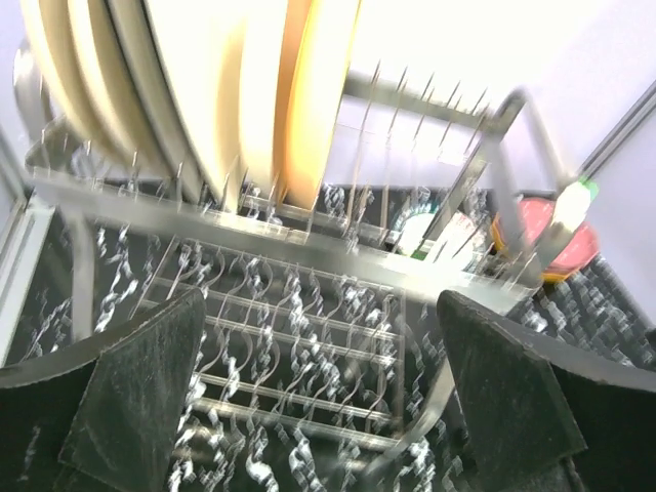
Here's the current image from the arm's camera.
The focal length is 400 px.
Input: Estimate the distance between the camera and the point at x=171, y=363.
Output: 0.115 meters
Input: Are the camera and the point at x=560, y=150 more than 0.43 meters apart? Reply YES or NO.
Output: NO
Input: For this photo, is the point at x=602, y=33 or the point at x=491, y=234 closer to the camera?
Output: the point at x=602, y=33
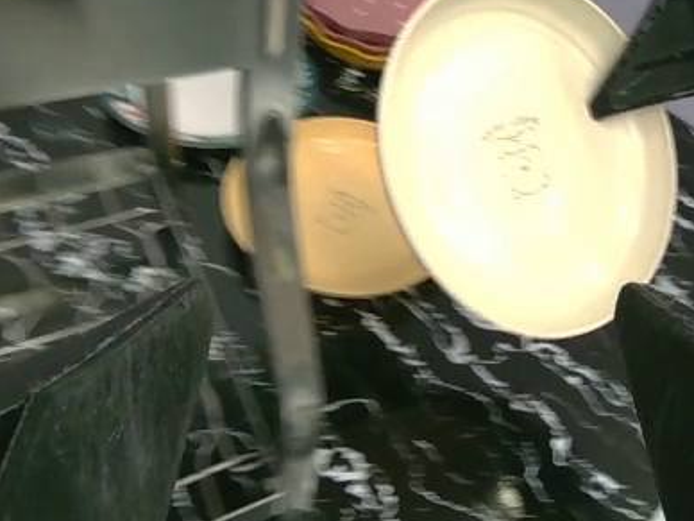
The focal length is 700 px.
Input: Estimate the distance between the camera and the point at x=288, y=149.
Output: 0.280 meters
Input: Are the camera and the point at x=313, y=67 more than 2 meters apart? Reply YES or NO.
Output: NO
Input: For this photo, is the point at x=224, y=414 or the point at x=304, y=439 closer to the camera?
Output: the point at x=304, y=439
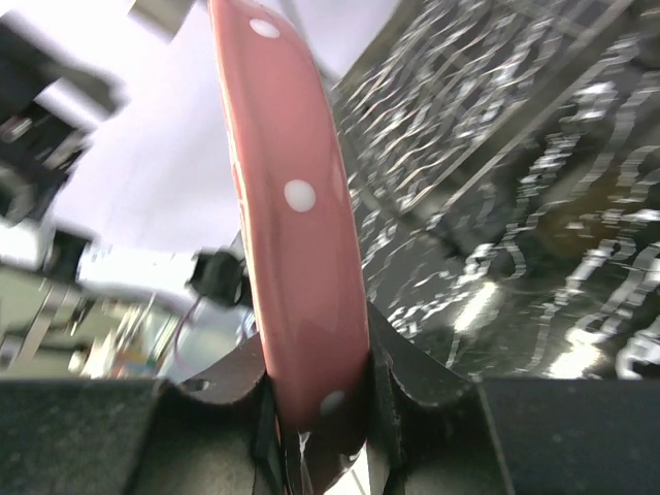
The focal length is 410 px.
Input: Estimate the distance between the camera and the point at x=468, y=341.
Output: 0.402 meters
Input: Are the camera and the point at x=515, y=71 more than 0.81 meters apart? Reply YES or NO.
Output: NO
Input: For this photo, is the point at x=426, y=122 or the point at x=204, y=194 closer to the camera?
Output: the point at x=426, y=122
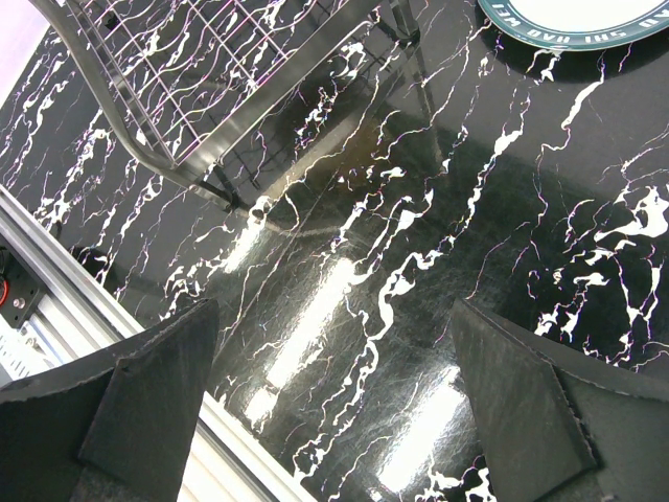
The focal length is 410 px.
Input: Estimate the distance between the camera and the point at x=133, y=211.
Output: 0.505 meters
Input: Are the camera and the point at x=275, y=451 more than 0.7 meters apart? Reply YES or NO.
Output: NO
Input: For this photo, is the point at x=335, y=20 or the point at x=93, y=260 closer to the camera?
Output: the point at x=335, y=20
